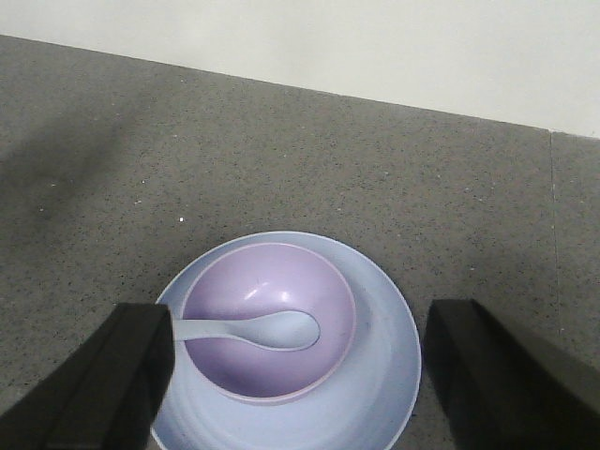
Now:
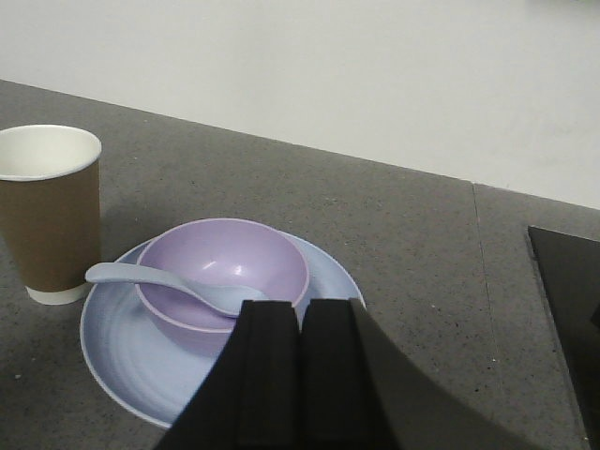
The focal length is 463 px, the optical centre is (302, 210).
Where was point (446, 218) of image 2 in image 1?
[516, 189]
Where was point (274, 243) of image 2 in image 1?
[318, 267]
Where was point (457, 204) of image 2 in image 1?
[530, 166]
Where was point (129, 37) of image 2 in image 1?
out of view
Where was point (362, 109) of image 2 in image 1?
[418, 54]
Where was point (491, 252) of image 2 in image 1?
[566, 234]
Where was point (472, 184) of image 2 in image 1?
[550, 133]
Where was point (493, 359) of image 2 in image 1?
hidden
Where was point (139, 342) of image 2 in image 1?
[193, 380]
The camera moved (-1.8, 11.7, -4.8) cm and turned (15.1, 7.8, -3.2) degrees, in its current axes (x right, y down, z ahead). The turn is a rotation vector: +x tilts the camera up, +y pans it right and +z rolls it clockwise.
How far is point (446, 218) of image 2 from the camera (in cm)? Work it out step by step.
In image 1: (516, 189)
Lens distortion: small
Corrected for the turn = (516, 189) rotated by (-15.1, -7.8, 3.2) degrees = (445, 321)
Parallax in y = 321 - 218 = 103 px
Pixels from centre = 321 - 210 = 111 px
Depth = (focal length × move down - pixels from centre × move ahead) / parallax = (463 × 11.7 - 111 × (-4.8)) / 103 = (5417.1 - (-532.8)) / 103 = 5949.9 / 103 = 57.8 cm
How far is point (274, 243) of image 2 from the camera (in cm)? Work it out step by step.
In image 1: (318, 267)
Lens distortion: small
Corrected for the turn = (318, 267) rotated by (-15.1, -7.8, 3.2) degrees = (246, 398)
Parallax in y = 398 - 243 = 155 px
Pixels from centre = 398 - 210 = 188 px
Depth = (focal length × move down - pixels from centre × move ahead) / parallax = (463 × 11.7 - 188 × (-4.8)) / 155 = (5417.1 - (-902.4)) / 155 = 6319.5 / 155 = 40.8 cm
